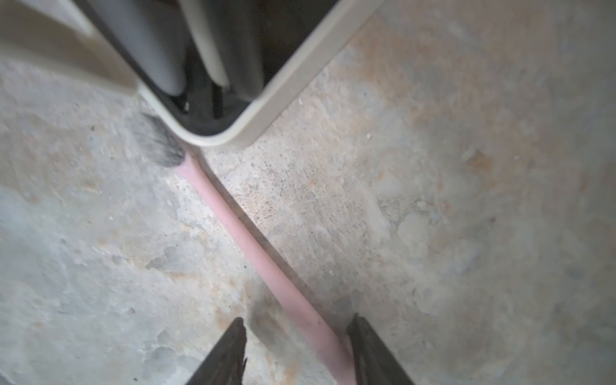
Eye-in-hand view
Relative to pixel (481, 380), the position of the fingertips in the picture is higher.
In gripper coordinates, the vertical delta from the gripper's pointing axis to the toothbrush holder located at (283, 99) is 8.4 cm up.
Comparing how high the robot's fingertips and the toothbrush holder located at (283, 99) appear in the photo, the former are lower.
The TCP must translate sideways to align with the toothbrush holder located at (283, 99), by 0.6 cm to the left.
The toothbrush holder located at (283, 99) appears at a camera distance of 7.7 cm.
